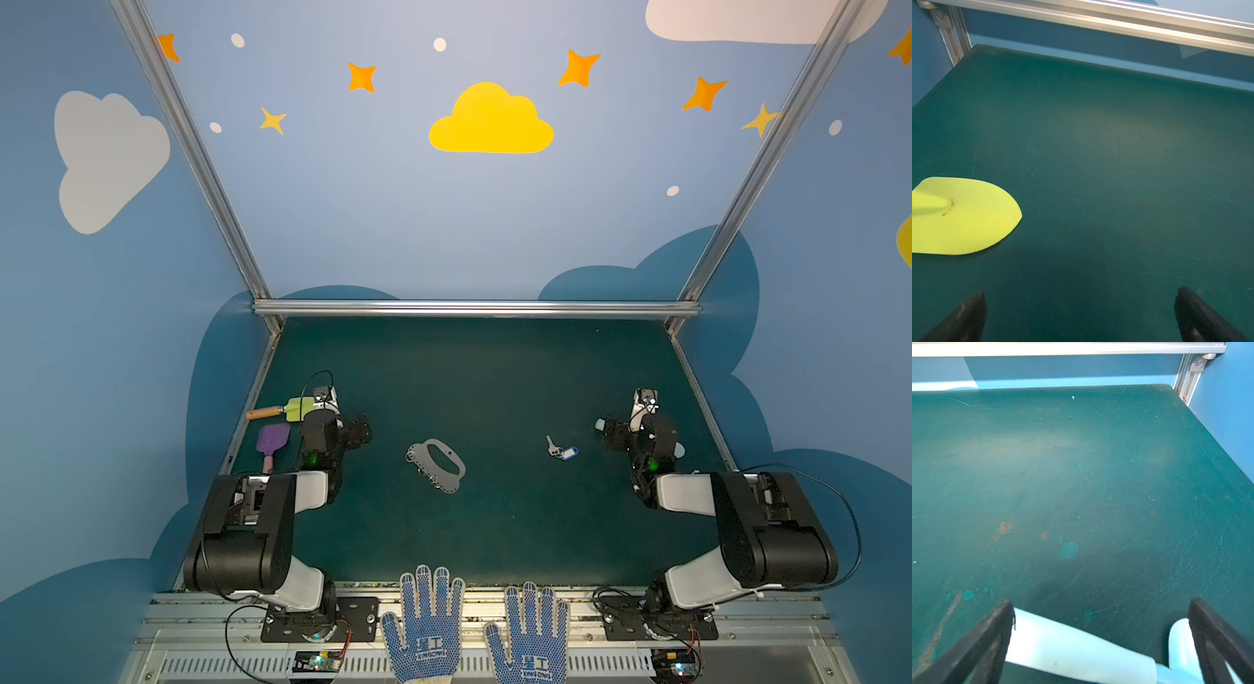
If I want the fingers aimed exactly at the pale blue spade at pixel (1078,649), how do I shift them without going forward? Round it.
left by 1 cm, down by 4 cm
